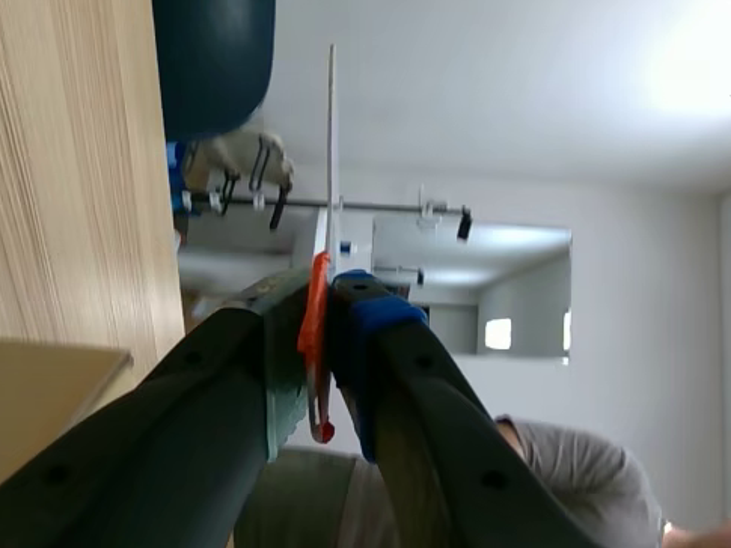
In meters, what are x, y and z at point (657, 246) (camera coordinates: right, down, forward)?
(1.148, -0.110, 2.276)

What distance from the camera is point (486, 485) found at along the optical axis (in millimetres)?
68

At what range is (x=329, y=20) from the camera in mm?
1410

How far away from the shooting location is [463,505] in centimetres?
6.3

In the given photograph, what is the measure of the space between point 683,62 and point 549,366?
1.216 m

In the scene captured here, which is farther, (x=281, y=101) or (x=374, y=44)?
(x=281, y=101)

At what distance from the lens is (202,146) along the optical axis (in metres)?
1.979

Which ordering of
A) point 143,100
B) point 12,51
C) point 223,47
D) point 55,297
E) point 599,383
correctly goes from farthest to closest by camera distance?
point 599,383 → point 223,47 → point 143,100 → point 55,297 → point 12,51

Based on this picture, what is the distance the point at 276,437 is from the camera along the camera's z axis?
10.9 cm

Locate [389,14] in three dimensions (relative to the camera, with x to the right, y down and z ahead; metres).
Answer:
(0.057, -0.605, 1.365)

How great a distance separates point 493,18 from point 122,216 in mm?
1181

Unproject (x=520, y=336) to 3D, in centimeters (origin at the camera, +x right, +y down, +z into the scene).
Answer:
(65.7, 26.5, 248.2)

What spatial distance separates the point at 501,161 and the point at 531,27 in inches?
32.24

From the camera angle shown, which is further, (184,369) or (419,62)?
(419,62)

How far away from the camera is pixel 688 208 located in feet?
7.494

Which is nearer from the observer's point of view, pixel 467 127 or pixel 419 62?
pixel 419 62

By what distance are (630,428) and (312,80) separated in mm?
1712

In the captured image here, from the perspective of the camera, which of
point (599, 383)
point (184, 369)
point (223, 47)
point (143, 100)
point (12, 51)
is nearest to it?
point (184, 369)

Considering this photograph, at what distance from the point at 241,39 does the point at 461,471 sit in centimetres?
52.0

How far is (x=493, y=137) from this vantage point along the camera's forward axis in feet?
6.435

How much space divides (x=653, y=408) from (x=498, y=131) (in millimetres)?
1222

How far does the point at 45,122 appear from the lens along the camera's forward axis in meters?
0.316

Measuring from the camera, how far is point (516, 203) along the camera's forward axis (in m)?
2.328
